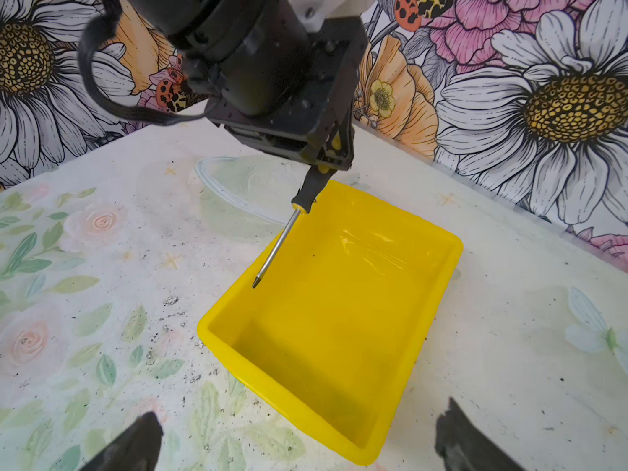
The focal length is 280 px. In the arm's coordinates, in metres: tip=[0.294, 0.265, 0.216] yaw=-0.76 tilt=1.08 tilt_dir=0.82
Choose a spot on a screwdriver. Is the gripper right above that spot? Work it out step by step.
Screwdriver: pixel (317, 177)
Going straight down, the gripper lands at: (300, 457)
Offset right in the image ≈ 0.016 m
Offset up in the image ≈ 0.178 m
Image right, in the arm's axes = (cos(yaw), sin(yaw)) = (cos(-0.76), sin(-0.76)) = (0.725, -0.689)
Image up, in the arm's axes = (-sin(yaw), cos(yaw)) = (0.689, 0.725)
Move = offset right × image right + offset up × image up = 0.016 × (0.725, -0.689) + 0.178 × (0.689, 0.725) = (0.134, 0.118) m
Goal = tip + move = (0.294, 0.265) + (0.134, 0.118) = (0.428, 0.383) m
Length of the move = √(0.134² + 0.118²) = 0.179 m
Lined up (within 0.02 m)? 0.179 ≥ 0.02, so no
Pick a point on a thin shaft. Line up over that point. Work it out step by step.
Thin shaft: pixel (269, 259)
Going straight down, the gripper lands at: (300, 457)
Offset right in the image ≈ -0.028 m
Offset up in the image ≈ 0.141 m
Image right, in the arm's axes = (cos(yaw), sin(yaw)) = (cos(-0.76), sin(-0.76)) = (0.725, -0.689)
Image up, in the arm's axes = (-sin(yaw), cos(yaw)) = (0.689, 0.725)
Move = offset right × image right + offset up × image up = -0.028 × (0.725, -0.689) + 0.141 × (0.689, 0.725) = (0.077, 0.122) m
Goal = tip + move = (0.294, 0.265) + (0.077, 0.122) = (0.371, 0.387) m
Length of the move = √(0.077² + 0.122²) = 0.144 m
Lined up to begin with (within 0.02 m)? 0.144 ≥ 0.02, so no
